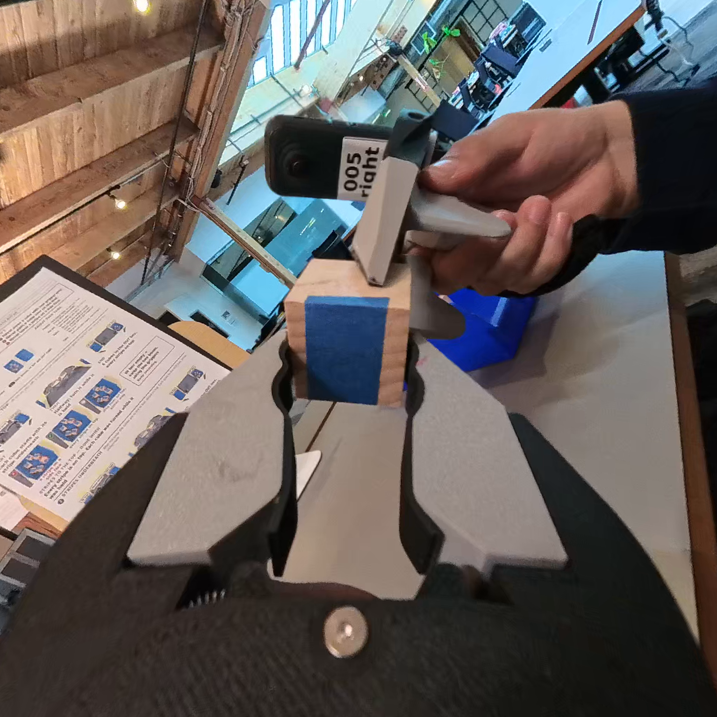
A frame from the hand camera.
[request] Given pixel 68,500 and pixel 141,471, return the one farther from the camera.
[reply] pixel 68,500
[request] Along the viewing direction, how far away is pixel 97,82, in millimetres?
[reply] 3264 mm
[request] How far do you reckon pixel 708,347 is from pixel 98,532, in millimetres?
[reply] 1128 mm
[request] What's the additional depth of pixel 526,204 compared with pixel 98,532, in millimetres?
[reply] 136 mm
